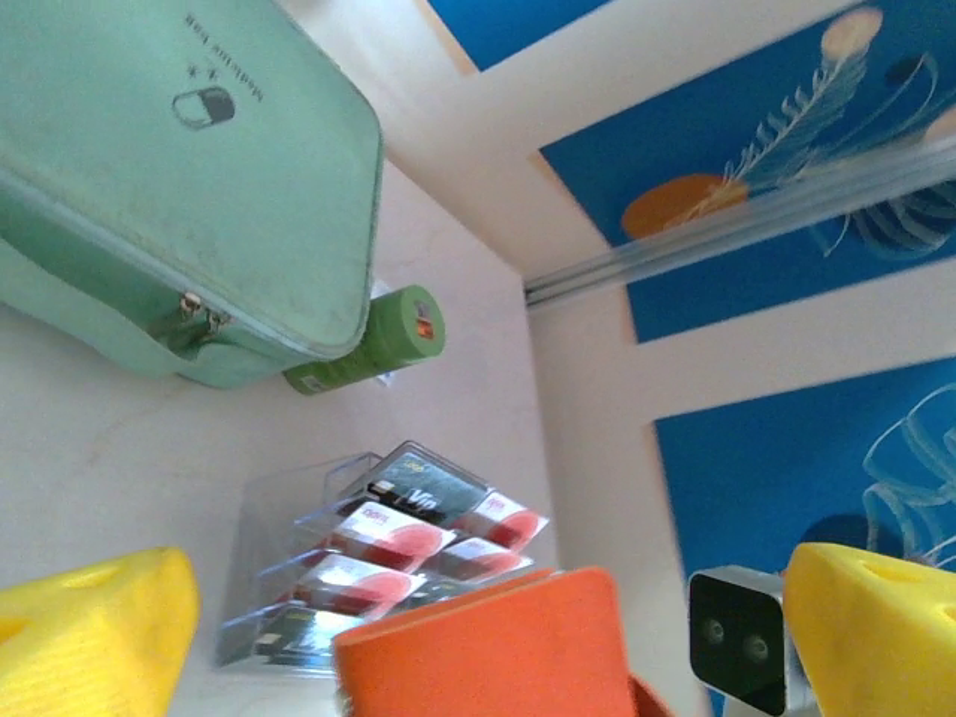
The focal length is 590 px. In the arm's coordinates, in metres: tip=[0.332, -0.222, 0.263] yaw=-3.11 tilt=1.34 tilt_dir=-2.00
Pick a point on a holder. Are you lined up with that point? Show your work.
Holder: at (478, 657)
Going straight down, the gripper lands: left of the image
Gap right in the image ≈ 0.053 m
Gap up in the image ≈ -0.004 m
Image right, in the arm's axes = (cos(yaw), sin(yaw)) = (cos(-3.11), sin(-3.11)) = (-1.000, -0.032)
Image up, in the arm's axes = (-sin(yaw), cos(yaw)) = (0.032, -1.000)
Move = gap right × image right + gap up × image up = 0.053 × (-1.000, -0.032) + (-0.004) × (0.032, -1.000) = (-0.053, 0.002) m
Target = tip + move = (0.332, -0.222) + (-0.053, 0.002) = (0.279, -0.220) m
Distance to move = √((-0.053)² + 0.002²) = 0.053 m
Lined up (within 0.02 m)? 0.053 ≥ 0.02, so no
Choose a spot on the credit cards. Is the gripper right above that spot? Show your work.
Credit cards: at (392, 538)
Going straight down, the gripper lands: left of the image
Gap right in the image ≈ 0.186 m
Gap up in the image ≈ 0.084 m
Image right, in the arm's axes = (cos(yaw), sin(yaw)) = (cos(-3.11), sin(-3.11)) = (-1.000, -0.032)
Image up, in the arm's axes = (-sin(yaw), cos(yaw)) = (0.032, -1.000)
Move = gap right × image right + gap up × image up = 0.186 × (-1.000, -0.032) + 0.084 × (0.032, -1.000) = (-0.183, -0.090) m
Target = tip + move = (0.332, -0.222) + (-0.183, -0.090) = (0.149, -0.312) m
Distance to move = √((-0.183)² + (-0.090)²) = 0.204 m
Lined up (within 0.02 m)? 0.204 ≥ 0.02, so no
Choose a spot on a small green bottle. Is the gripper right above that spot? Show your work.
Small green bottle: at (374, 341)
Going straight down, the gripper lands: left of the image
Gap right in the image ≈ 0.141 m
Gap up in the image ≈ 0.195 m
Image right, in the arm's axes = (cos(yaw), sin(yaw)) = (cos(-3.11), sin(-3.11)) = (-1.000, -0.032)
Image up, in the arm's axes = (-sin(yaw), cos(yaw)) = (0.032, -1.000)
Move = gap right × image right + gap up × image up = 0.141 × (-1.000, -0.032) + 0.195 × (0.032, -1.000) = (-0.135, -0.200) m
Target = tip + move = (0.332, -0.222) + (-0.135, -0.200) = (0.197, -0.422) m
Distance to move = √((-0.135)² + (-0.200)²) = 0.241 m
Lined up (within 0.02 m)? 0.241 ≥ 0.02, so no
